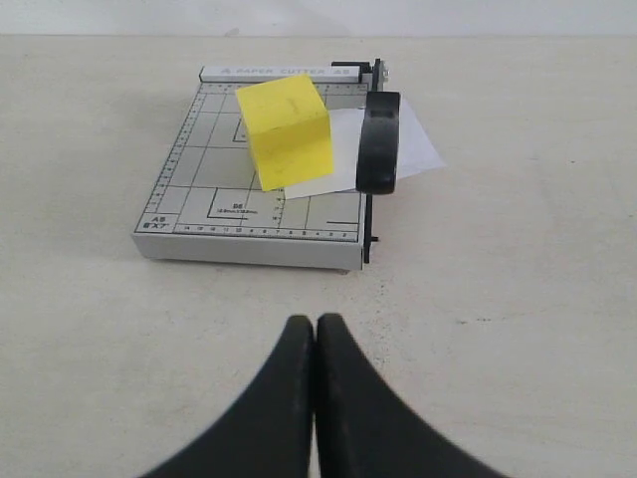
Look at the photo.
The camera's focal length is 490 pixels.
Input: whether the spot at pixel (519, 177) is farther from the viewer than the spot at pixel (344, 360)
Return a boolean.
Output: true
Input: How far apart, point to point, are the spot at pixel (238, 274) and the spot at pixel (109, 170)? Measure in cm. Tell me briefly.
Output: ~19.3cm
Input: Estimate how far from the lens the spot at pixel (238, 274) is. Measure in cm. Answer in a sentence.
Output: The camera is 39.0cm from the spot at pixel (238, 274).
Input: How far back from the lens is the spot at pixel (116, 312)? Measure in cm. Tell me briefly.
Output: Roughly 37.5cm from the viewpoint.
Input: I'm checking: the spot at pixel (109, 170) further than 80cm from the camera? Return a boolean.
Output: false
